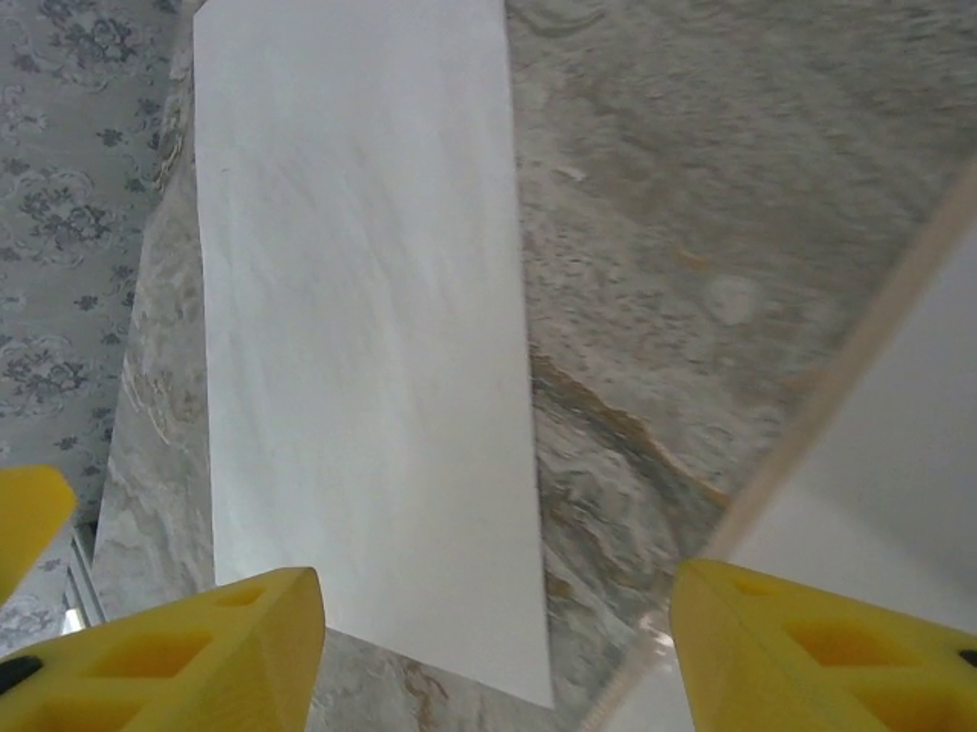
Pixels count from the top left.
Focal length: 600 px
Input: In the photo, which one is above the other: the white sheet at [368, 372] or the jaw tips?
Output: the white sheet at [368, 372]
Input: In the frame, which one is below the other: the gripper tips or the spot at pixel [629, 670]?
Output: the spot at pixel [629, 670]
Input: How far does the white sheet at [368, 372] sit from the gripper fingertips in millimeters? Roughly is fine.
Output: approximately 129 mm
